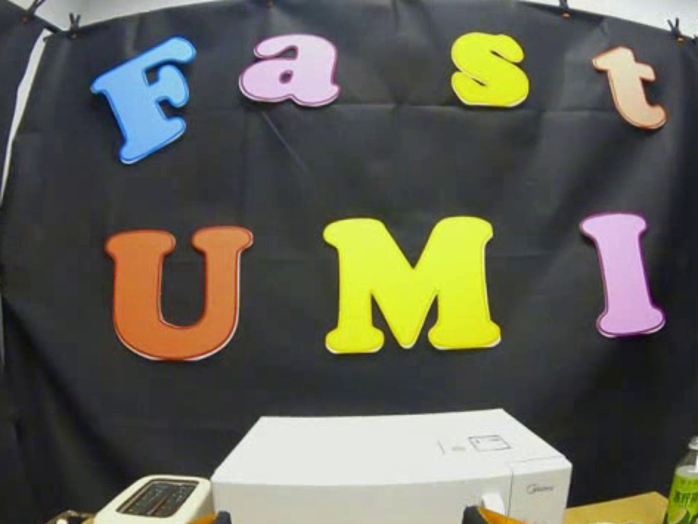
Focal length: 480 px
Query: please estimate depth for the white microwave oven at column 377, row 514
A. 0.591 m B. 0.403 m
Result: B.
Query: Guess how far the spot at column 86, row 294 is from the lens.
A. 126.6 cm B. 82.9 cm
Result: B.
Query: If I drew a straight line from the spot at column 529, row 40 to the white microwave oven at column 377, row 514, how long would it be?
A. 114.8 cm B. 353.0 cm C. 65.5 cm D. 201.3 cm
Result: A.
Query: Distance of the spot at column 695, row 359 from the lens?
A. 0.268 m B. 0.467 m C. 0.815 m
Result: C.
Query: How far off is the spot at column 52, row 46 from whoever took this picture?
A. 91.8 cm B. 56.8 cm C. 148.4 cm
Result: A.
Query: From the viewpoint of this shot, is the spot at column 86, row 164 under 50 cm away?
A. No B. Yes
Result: A.
